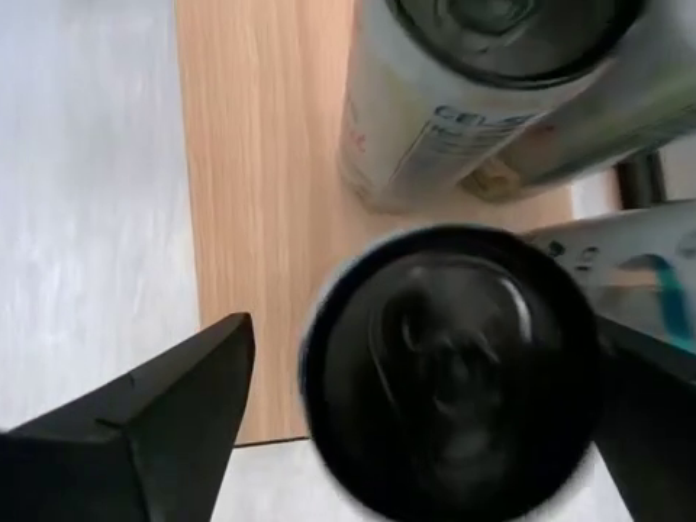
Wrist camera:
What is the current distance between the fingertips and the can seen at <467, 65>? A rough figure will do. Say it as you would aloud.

Fifty-nine millimetres

